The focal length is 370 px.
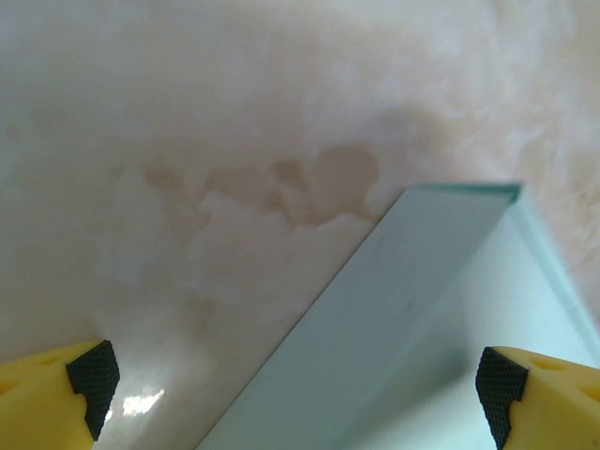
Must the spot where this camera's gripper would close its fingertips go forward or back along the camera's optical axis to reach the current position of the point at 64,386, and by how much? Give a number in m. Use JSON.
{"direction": "back", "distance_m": 0.019}

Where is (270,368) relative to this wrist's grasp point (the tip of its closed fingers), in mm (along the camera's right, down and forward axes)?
(-8, 9, 19)

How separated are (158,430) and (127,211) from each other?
0.063 m

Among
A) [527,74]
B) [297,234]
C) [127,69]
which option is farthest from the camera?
[527,74]

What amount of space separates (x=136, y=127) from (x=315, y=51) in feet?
0.189

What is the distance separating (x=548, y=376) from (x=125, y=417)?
0.103 m

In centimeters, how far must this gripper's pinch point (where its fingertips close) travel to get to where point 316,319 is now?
2.3

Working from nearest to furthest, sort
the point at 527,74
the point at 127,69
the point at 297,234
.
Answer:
1. the point at 127,69
2. the point at 297,234
3. the point at 527,74

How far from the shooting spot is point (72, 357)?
0.261 feet

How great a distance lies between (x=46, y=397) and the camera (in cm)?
7.0

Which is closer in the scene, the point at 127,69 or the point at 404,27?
the point at 127,69

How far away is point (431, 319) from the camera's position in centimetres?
8.9

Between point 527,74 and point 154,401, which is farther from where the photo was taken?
point 527,74

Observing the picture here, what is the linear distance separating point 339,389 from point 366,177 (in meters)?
0.069

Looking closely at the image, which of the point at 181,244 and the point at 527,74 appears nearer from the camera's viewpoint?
the point at 181,244

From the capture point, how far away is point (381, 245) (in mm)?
119

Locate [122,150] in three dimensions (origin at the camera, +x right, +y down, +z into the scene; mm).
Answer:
(-43, -19, 92)

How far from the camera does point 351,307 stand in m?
0.108

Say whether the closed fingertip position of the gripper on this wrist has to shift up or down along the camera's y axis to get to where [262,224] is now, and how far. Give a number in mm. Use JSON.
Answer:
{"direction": "up", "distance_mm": 35}

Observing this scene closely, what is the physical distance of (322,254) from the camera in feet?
0.399

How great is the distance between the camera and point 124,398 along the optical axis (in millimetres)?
99

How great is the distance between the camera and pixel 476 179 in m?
0.151

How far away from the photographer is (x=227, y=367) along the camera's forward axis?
111 mm

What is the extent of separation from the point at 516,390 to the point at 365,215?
2.64 inches

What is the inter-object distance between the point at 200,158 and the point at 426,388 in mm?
83

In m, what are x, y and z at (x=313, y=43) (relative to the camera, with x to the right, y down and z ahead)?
(0.006, -0.056, 0.111)

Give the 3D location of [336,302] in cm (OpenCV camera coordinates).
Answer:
(1.3, 2.3, 11.4)
